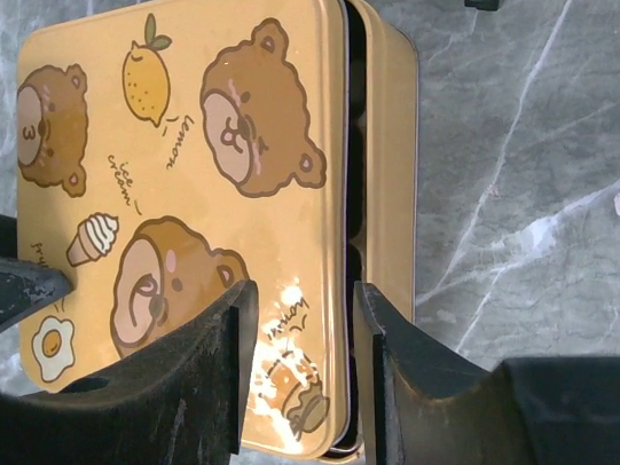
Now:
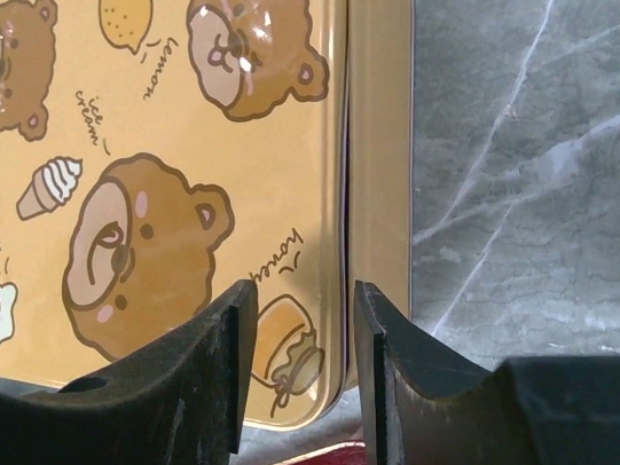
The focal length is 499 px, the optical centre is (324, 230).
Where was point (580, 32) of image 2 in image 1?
[550, 123]
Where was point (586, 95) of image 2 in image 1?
[558, 178]
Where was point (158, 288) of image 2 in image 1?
hidden
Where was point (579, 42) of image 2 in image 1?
[549, 132]
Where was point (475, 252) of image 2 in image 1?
[468, 314]
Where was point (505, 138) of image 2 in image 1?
[490, 213]
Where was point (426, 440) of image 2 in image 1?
on the gripper
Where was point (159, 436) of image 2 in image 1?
on the gripper
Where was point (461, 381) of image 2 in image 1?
on the gripper
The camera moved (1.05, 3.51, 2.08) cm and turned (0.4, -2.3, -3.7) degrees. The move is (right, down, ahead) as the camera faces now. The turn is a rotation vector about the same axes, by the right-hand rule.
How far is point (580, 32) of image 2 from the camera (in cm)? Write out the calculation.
Match in image 1: (550, 123)
Lens distortion: small
Without the rotation = (550, 123) rotated by (-0.4, 2.3, 3.7) degrees = (581, 140)
Disparity in y = 140 - 32 = 108 px
Pixels from centre = 140 - 230 = -90 px
Depth = (focal length * move down - pixels from centre * move ahead) / disparity = (499 * 3.51 - (-90) * 2.08) / 108 = (1751.49 - (-187.2)) / 108 = 1938.69 / 108 = 18.0 cm
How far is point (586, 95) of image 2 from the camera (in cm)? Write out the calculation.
Match in image 1: (558, 178)
Lens distortion: small
Without the rotation = (558, 178) rotated by (-0.4, 2.3, 3.7) degrees = (586, 197)
Disparity in y = 197 - 95 = 102 px
Pixels from centre = 197 - 230 = -33 px
Depth = (focal length * move down - pixels from centre * move ahead) / disparity = (499 * 3.51 - (-33) * 2.08) / 102 = (1751.49 - (-68.64)) / 102 = 1820.13 / 102 = 17.8 cm
